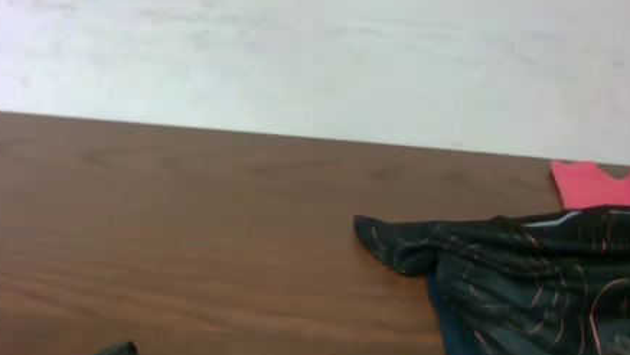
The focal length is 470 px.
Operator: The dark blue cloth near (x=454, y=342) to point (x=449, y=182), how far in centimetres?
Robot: 23.9cm
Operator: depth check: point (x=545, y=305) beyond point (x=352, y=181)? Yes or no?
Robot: no
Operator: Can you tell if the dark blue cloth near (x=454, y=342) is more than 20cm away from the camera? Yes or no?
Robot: yes
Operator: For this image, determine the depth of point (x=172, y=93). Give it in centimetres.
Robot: 61.5cm
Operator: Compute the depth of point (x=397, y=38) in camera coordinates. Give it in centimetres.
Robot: 54.0cm
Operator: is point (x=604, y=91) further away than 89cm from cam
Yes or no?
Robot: no
